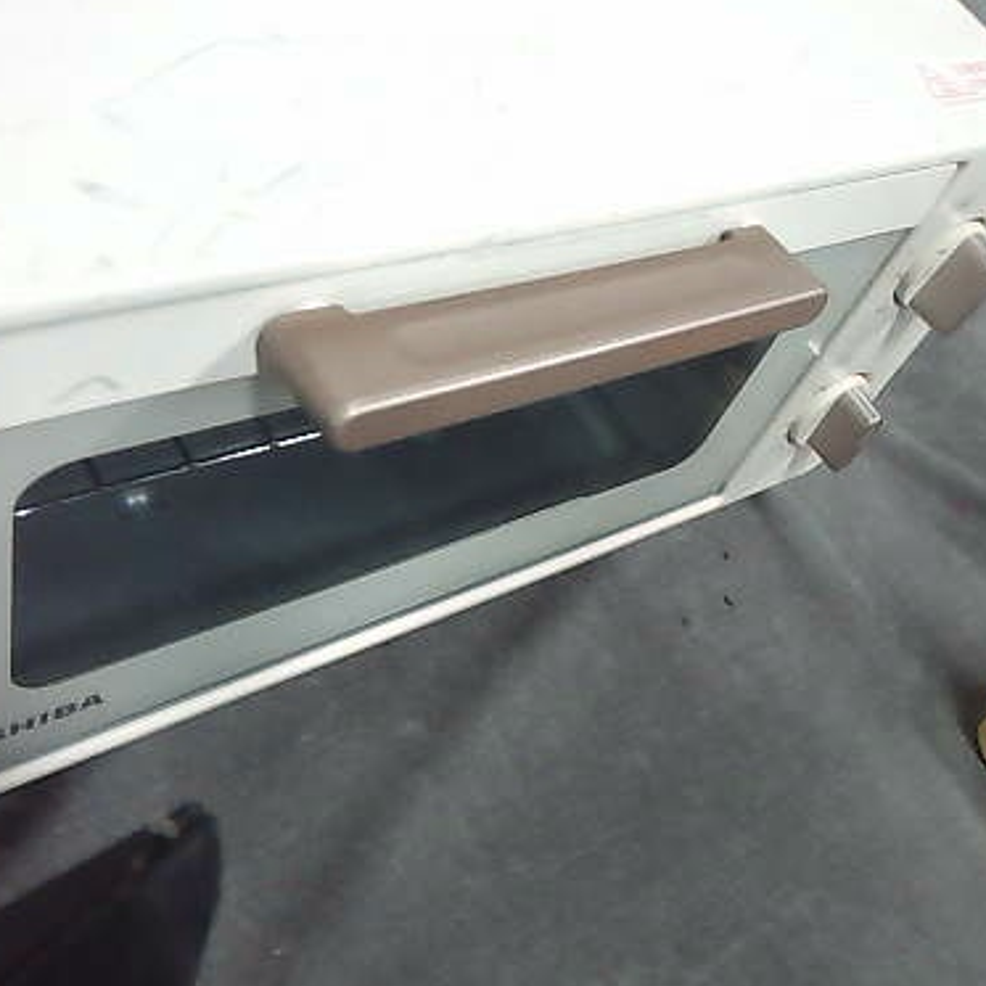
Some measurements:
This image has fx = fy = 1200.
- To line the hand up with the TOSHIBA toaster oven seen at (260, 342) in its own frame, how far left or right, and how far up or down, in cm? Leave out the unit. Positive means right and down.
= -7.4, -2.8
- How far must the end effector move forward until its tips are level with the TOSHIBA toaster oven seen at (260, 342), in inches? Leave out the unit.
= 4.5
